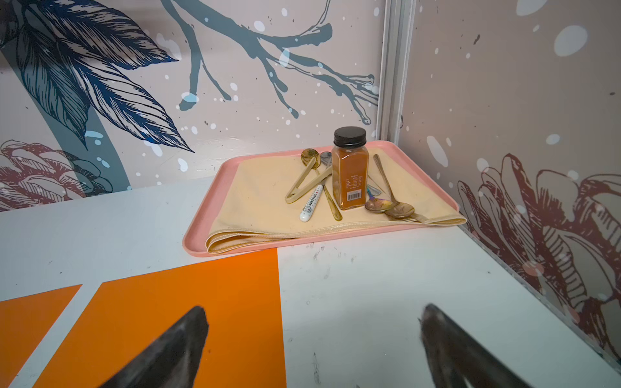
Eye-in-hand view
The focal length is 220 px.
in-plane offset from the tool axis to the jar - 4.8 centimeters to the right / 0.1 centimeters up
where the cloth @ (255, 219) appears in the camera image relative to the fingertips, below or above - above
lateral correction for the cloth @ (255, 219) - left
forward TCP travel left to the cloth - 20.7 centimeters
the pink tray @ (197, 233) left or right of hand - left
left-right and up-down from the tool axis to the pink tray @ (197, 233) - 16.6 centimeters to the left / 10.3 centimeters down
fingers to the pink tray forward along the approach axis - 19.1 centimeters
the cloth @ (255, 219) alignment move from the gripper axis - 8.4 centimeters to the left / 8.9 centimeters down
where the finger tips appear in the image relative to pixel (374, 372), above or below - above
